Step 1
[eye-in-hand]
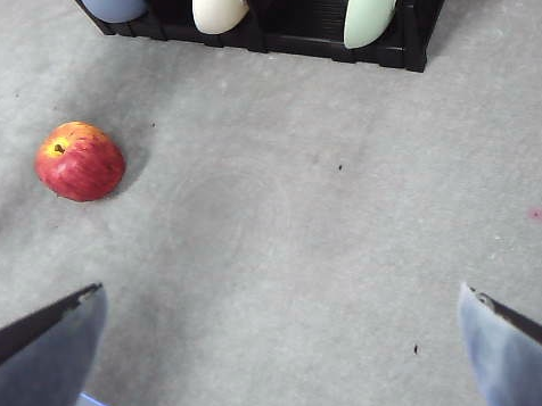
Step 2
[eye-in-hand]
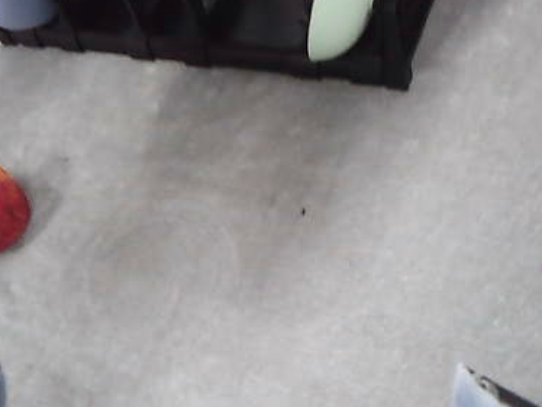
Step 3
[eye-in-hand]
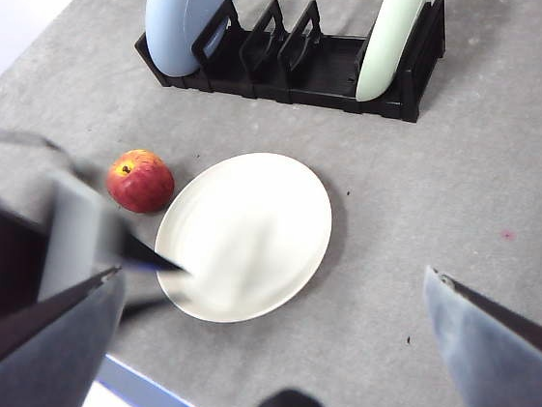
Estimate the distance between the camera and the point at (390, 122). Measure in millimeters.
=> 502
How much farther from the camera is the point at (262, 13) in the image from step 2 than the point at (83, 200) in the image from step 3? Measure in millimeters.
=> 310
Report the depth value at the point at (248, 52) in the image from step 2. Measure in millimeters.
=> 514
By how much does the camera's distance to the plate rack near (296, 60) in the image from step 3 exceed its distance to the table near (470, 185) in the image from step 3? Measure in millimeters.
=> 144
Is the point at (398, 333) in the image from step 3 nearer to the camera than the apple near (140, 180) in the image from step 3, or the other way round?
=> point at (398, 333) in the image from step 3
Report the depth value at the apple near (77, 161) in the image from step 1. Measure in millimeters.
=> 474
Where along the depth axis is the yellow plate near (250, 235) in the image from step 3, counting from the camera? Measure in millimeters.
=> 486
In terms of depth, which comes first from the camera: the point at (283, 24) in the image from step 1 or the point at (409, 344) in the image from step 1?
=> point at (409, 344) in the image from step 1
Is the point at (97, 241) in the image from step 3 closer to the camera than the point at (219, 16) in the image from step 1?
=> yes
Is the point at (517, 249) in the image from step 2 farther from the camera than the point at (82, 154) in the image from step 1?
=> no
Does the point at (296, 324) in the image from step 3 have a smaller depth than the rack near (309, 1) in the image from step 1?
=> yes
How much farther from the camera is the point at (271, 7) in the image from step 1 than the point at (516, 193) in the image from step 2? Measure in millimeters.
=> 113
